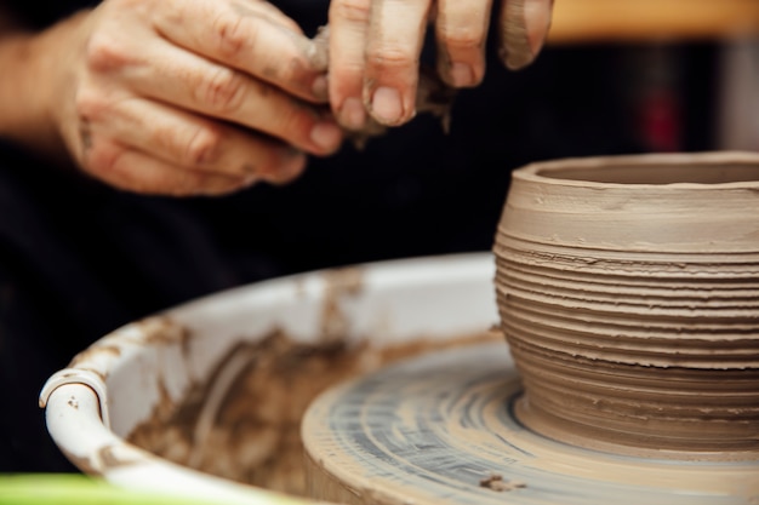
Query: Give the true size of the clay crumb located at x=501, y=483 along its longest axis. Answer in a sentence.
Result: The longest measurement of the clay crumb located at x=501, y=483 is around 1.7 centimeters.
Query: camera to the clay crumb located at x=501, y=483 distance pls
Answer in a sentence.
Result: The depth of the clay crumb located at x=501, y=483 is 50.1 centimeters.
